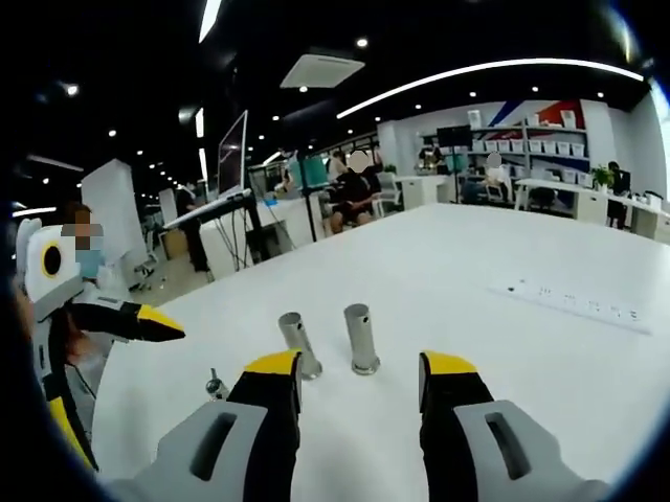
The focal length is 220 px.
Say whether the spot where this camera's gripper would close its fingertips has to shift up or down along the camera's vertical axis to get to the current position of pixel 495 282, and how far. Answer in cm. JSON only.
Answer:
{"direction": "up", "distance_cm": 2.2}

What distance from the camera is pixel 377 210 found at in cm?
237.2

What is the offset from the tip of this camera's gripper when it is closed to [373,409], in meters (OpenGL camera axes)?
(0.014, -0.055, -0.012)

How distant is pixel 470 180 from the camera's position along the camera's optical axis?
151.87 inches

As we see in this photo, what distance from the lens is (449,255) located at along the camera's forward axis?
0.378 m

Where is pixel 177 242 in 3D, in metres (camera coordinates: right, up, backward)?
(-3.551, 0.274, -3.578)

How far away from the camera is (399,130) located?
17.325ft

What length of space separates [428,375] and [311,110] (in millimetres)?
1981

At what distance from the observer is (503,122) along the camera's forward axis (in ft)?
11.433

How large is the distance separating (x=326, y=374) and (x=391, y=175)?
12.754 feet

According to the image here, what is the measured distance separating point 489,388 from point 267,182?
15.976ft

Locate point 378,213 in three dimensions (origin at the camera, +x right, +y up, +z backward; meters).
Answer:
(0.324, 0.454, -2.384)

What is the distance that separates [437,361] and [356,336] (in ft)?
0.270

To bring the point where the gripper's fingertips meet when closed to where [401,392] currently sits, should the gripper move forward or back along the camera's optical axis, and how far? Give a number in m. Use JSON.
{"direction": "forward", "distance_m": 0.022}

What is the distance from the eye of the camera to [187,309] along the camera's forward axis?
0.324 metres

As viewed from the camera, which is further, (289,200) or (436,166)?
(436,166)

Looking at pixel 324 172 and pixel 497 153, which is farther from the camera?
pixel 497 153

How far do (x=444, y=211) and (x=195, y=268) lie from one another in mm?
3653

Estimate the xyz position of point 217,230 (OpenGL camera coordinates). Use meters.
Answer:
(-1.108, 0.208, -1.624)

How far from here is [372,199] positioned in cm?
231.4

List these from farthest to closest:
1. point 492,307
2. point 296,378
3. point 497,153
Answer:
point 497,153 → point 492,307 → point 296,378

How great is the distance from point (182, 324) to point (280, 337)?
19.6 cm

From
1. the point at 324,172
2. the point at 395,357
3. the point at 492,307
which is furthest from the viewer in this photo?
the point at 324,172

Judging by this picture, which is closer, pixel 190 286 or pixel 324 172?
pixel 324 172

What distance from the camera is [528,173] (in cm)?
326.4

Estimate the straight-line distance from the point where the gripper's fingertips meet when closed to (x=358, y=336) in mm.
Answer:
35

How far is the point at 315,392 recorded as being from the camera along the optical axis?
16.0 cm
